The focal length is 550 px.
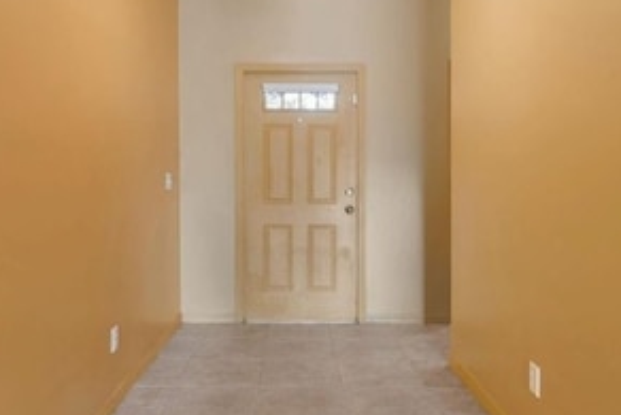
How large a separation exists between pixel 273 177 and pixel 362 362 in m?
1.65

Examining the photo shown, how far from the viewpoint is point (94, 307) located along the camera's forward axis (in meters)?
2.43

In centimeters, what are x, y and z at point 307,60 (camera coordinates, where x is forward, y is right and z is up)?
(432, -4, 116)

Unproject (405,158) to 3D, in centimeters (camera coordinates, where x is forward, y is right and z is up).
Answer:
(441, 74, 39)

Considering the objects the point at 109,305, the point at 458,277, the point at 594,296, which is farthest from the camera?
the point at 458,277

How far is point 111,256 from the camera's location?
8.77 ft

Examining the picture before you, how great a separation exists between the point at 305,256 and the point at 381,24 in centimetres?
194

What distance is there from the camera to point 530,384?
2261 mm

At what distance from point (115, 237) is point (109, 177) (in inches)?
12.4

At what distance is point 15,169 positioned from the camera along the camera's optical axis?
66.7 inches

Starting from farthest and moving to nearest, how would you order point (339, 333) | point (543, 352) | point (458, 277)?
point (339, 333) > point (458, 277) > point (543, 352)

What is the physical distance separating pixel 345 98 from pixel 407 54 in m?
0.60

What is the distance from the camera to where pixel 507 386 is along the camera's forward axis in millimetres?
2518

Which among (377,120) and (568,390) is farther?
(377,120)

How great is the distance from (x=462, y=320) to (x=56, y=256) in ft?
7.18

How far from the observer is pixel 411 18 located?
172 inches

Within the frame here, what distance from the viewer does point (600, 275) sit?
68.6 inches

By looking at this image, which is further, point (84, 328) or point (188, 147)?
point (188, 147)

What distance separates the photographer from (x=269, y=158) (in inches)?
173

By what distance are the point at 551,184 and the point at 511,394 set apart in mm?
992

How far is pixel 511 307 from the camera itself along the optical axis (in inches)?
96.6

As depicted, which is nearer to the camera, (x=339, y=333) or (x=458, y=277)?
(x=458, y=277)

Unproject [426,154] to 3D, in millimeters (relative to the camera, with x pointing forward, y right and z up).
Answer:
(4416, 909, 428)
